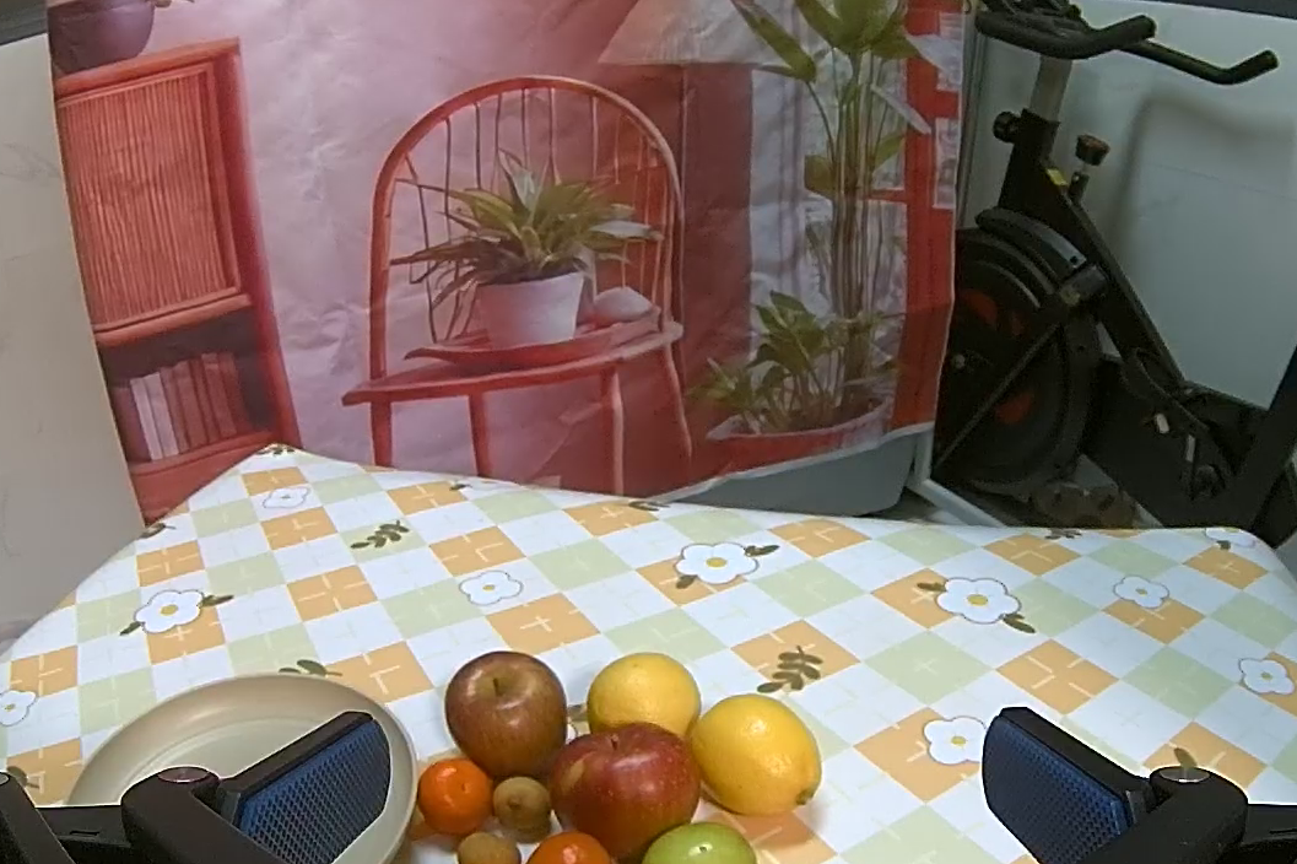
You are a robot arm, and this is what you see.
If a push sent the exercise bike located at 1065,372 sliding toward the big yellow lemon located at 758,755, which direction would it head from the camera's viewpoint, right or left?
left
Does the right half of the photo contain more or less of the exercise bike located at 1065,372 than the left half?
more
